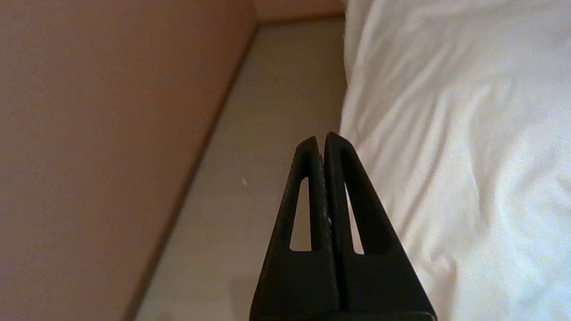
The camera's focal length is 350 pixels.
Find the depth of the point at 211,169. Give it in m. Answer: approximately 1.333 metres
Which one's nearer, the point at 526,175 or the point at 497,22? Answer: the point at 526,175
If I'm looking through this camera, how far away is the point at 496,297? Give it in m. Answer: approximately 0.397 metres
